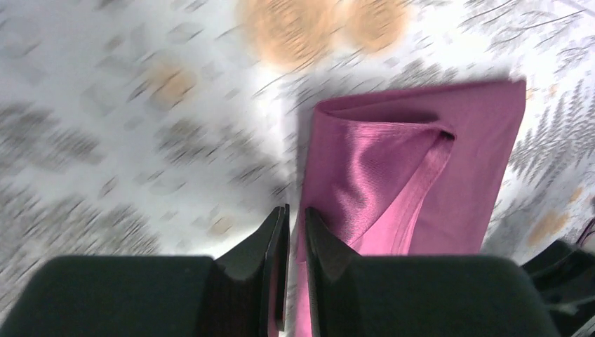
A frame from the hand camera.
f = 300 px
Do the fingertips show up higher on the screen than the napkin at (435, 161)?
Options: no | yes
no
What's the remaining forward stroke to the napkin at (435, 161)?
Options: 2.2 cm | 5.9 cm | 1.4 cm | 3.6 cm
3.6 cm
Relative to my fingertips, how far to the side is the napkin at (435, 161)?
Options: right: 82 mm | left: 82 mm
right: 82 mm
